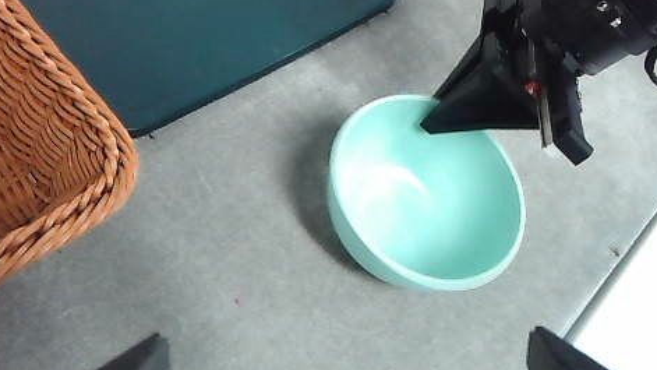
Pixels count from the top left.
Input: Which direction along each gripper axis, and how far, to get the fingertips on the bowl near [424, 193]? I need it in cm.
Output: right 5 cm / down 8 cm / forward 29 cm
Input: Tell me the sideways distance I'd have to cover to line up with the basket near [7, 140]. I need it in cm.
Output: left 18 cm
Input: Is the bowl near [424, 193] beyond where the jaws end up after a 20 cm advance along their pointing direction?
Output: yes
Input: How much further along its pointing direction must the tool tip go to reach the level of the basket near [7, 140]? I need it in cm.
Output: 21 cm
